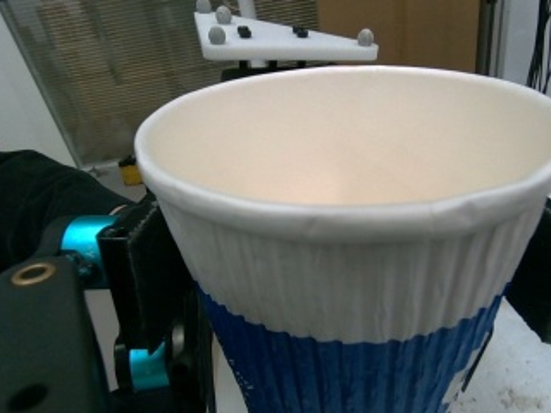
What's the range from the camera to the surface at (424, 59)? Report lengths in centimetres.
172.1
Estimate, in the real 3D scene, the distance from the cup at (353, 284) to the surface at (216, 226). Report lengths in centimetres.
2.1
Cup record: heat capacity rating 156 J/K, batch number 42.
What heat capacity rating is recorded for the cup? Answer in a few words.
156 J/K
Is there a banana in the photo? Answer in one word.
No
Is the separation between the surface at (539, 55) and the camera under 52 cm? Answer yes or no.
No.
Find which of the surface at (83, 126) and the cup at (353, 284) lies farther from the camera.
surface at (83, 126)
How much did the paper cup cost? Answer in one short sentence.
I can't tell the cup's price from the photo.
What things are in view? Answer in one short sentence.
A white and blue ribbed cup, black gripper parts with bright blue pieces, and a white plate with small grey balls on it are in view.
